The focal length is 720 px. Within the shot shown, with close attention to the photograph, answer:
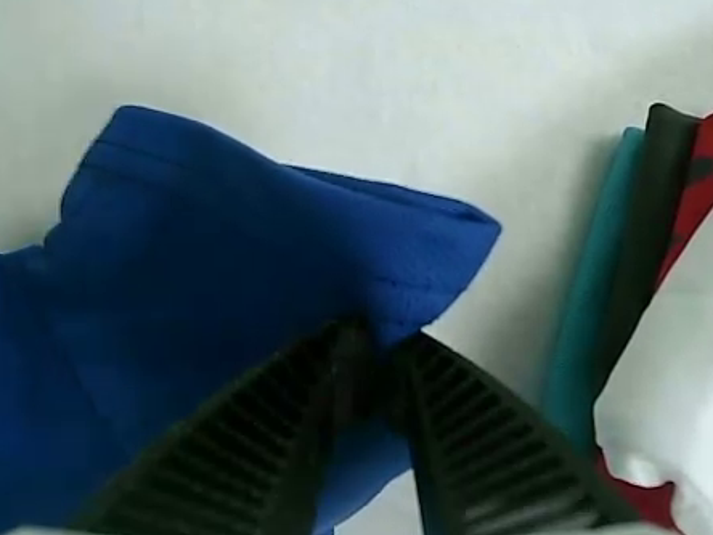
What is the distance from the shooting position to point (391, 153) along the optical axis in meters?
0.217

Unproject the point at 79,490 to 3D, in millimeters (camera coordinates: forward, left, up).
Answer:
(178, 64, -52)

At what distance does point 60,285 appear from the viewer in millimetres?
184

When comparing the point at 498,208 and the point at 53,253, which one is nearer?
the point at 53,253

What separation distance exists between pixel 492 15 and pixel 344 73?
51mm

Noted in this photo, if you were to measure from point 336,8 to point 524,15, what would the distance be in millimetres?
60

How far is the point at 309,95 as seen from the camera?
21.8cm

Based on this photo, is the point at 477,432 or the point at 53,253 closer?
the point at 477,432

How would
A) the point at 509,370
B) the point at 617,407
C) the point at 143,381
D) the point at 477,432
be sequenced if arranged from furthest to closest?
1. the point at 509,370
2. the point at 143,381
3. the point at 617,407
4. the point at 477,432

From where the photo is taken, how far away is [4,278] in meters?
0.190

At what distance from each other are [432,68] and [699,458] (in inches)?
5.52

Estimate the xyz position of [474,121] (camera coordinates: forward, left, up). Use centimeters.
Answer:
(21.9, -3.6, 4.5)

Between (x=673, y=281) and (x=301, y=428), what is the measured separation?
0.091 m

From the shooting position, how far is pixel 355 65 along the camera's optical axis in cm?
21.9

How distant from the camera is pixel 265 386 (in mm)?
115

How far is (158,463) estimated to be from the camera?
9.6 cm

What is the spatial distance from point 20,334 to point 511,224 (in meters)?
0.136

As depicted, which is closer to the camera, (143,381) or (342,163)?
(143,381)

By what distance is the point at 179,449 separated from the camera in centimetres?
9.9

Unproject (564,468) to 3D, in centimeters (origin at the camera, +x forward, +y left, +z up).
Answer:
(9.4, -2.7, -2.6)

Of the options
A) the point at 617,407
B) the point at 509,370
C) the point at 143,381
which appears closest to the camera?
the point at 617,407

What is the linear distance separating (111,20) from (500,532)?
0.624ft

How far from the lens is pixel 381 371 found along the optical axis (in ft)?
0.447
